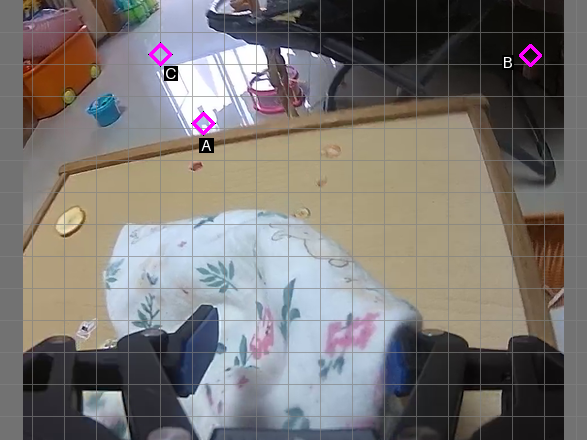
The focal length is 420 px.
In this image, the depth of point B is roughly 1.03 m.
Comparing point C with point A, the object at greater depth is point C.
